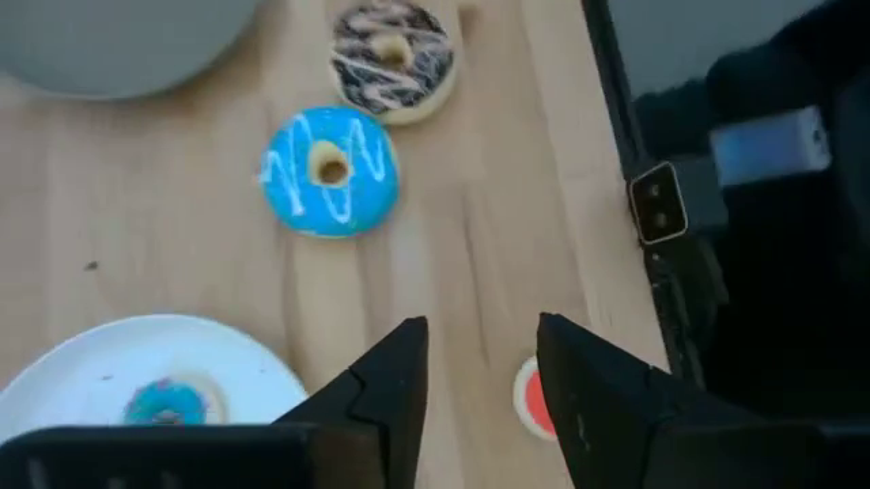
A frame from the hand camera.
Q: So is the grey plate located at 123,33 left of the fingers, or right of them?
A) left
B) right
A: A)
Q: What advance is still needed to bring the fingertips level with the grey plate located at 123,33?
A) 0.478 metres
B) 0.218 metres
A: B)
